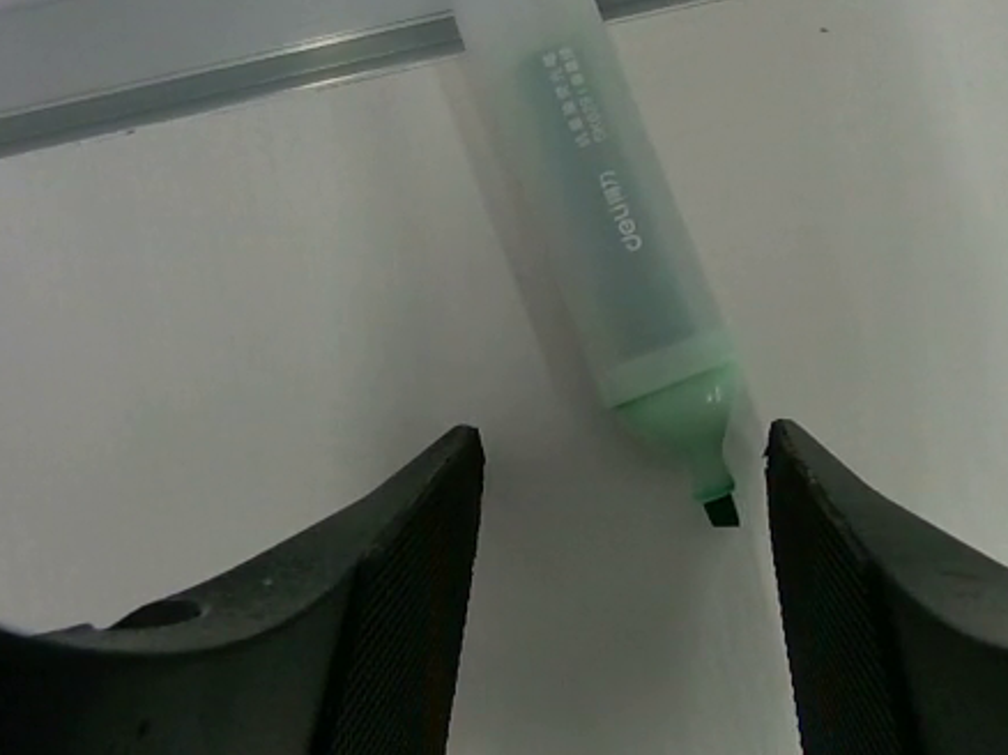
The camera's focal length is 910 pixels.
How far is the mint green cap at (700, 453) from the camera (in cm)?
15.3
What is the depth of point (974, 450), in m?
0.157
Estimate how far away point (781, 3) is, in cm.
16.4
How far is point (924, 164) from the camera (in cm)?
16.2
